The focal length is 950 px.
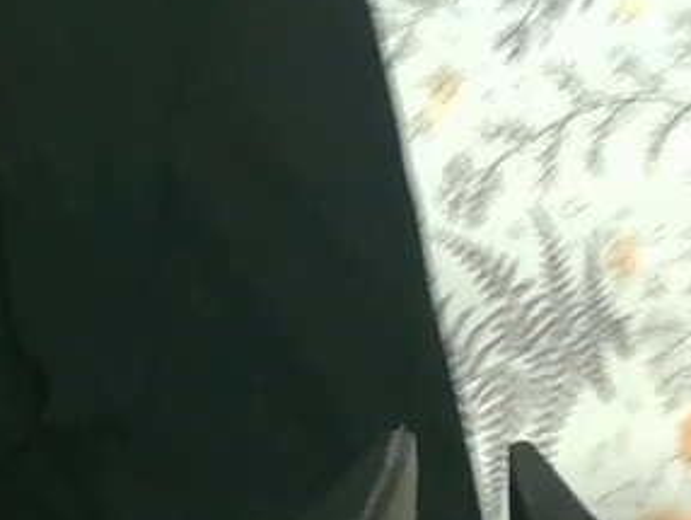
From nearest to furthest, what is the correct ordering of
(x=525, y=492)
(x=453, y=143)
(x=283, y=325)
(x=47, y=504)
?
1. (x=525, y=492)
2. (x=47, y=504)
3. (x=283, y=325)
4. (x=453, y=143)

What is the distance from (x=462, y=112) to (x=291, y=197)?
74mm

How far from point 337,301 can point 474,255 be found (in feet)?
0.189

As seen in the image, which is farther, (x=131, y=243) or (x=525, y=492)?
(x=131, y=243)

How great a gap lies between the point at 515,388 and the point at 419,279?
5.5 cm

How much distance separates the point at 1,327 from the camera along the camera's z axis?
0.236 meters

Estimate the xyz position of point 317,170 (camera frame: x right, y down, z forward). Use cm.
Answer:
(-0.7, -2.6, 28.2)

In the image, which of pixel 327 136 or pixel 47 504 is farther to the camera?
pixel 327 136

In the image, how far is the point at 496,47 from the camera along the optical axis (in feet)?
1.069

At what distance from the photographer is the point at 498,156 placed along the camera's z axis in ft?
1.057

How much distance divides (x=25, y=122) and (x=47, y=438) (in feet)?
0.251

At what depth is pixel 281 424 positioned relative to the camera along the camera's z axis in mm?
269

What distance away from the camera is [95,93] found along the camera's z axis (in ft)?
0.821

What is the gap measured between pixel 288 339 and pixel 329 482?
0.144 feet

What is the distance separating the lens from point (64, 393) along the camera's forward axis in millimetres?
240

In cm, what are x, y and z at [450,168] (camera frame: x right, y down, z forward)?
(3.5, -3.0, 31.2)

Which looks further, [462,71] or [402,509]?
[462,71]

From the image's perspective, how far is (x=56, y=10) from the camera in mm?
247

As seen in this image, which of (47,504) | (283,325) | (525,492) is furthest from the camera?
(283,325)

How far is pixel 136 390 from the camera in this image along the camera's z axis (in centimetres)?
24.9

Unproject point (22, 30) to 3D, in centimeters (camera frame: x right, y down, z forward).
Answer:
(-7.6, -5.4, 24.3)

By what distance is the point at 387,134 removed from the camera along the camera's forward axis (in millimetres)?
297

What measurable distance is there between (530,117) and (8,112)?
171 millimetres
